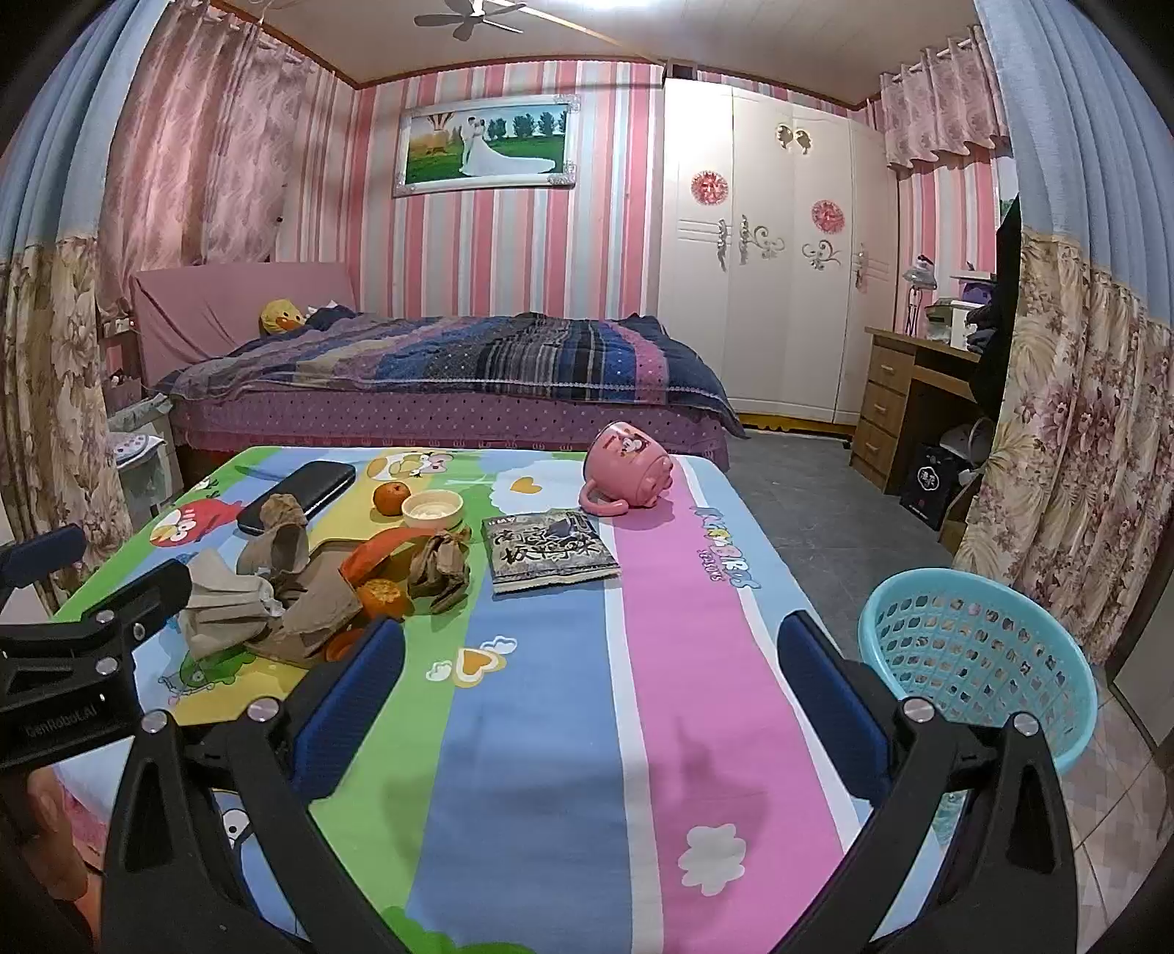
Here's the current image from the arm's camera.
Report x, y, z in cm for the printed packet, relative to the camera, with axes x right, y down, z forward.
-3.0, 5.5, 36.4
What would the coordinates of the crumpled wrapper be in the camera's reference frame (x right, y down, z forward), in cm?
-10.2, 5.8, 29.8
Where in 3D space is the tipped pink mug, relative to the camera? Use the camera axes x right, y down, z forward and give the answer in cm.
4.3, -1.1, 44.5
